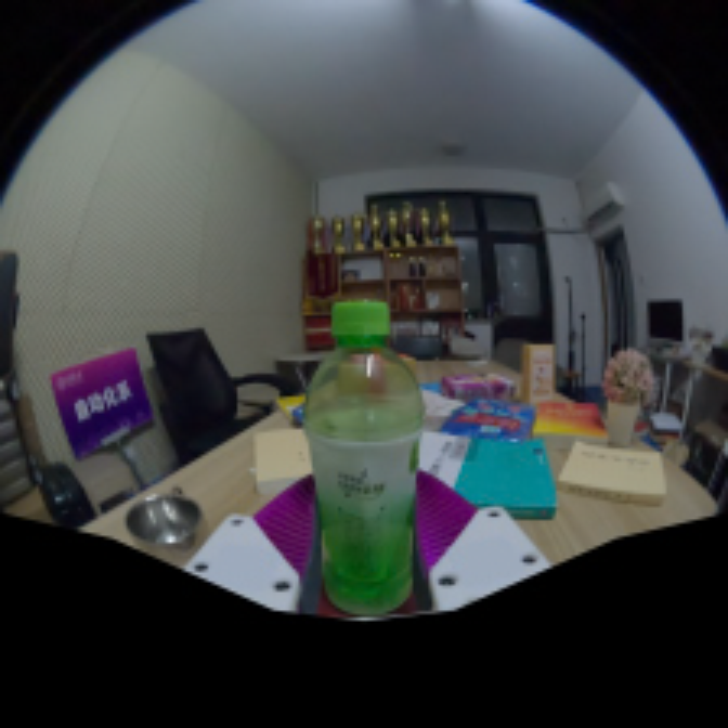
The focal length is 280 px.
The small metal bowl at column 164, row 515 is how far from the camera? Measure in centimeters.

Close to 18 cm.

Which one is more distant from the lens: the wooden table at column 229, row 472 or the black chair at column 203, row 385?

The black chair lies farther out.

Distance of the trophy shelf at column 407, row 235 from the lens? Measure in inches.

Estimated at 118 in.

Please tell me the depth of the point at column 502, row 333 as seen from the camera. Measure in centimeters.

Roughly 316 cm.

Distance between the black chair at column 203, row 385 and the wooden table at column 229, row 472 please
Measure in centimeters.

About 114 cm, straight-line.

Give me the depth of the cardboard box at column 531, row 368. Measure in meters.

About 0.62 m.

